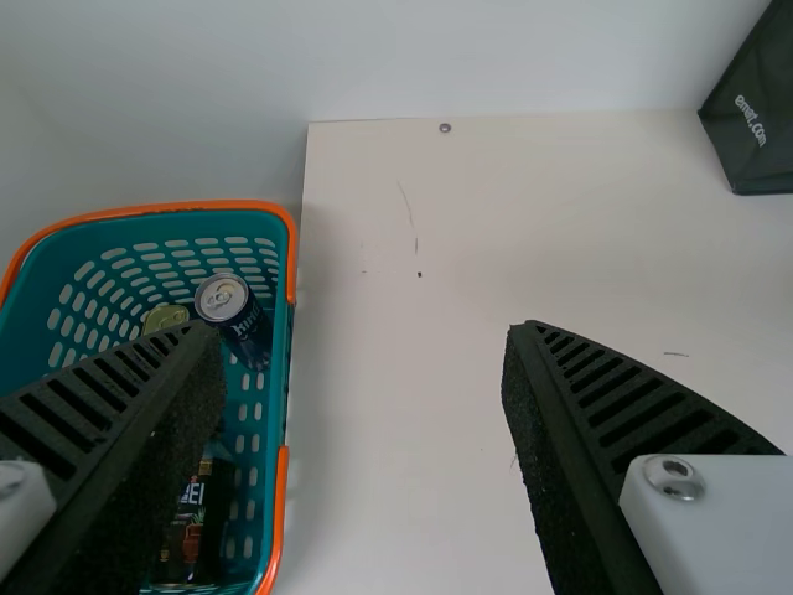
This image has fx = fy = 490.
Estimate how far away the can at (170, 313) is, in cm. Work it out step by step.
Actual size ≈ 5.3 cm
Opposite edges: (144, 322), (186, 308)
Size in pixels = √((186 − 144)² + (322 − 308)²) = 44 px
Depth = focal length × actual size / size in pixels = 490 × 5.3 / 44 = 59.0 cm
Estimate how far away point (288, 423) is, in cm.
44.0
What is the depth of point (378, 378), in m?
0.456
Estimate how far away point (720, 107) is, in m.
0.554
